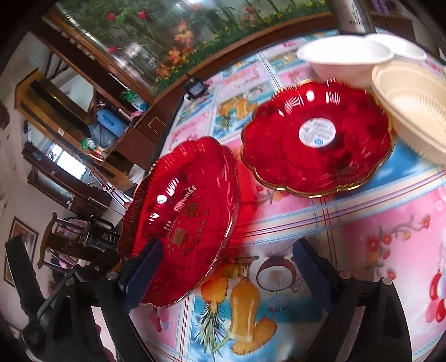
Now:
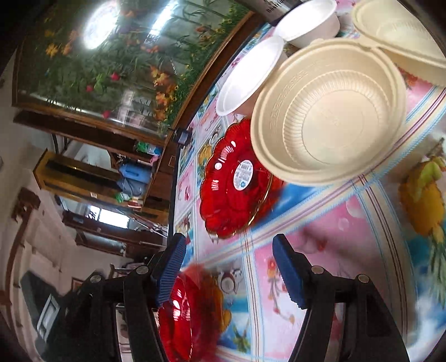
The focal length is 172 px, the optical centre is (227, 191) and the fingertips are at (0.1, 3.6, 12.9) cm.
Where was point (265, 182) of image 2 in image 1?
[357, 147]
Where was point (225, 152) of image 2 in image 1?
[292, 103]
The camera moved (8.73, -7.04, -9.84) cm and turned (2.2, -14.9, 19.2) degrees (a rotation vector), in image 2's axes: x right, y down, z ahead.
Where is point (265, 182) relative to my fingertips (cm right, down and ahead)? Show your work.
In image 1: (357, 147)
Lens distortion: too large to triangulate
Depth by eye ≈ 19.3 cm
Right of the camera = (x − centre x) × depth ÷ focal length = (265 − 227) × 19.3 ÷ 172 = 4.3 cm
Down from the camera = (y − centre y) × depth ÷ focal length = (182 − 191) × 19.3 ÷ 172 = -1.0 cm
From the fingertips = (right, down, depth) − fingertips = (4.3, -1.0, 19.3) − (0.1, 3.6, 12.9) = (4.2, -4.6, 6.4) cm
If I closed now, would that point be between the fingertips? no
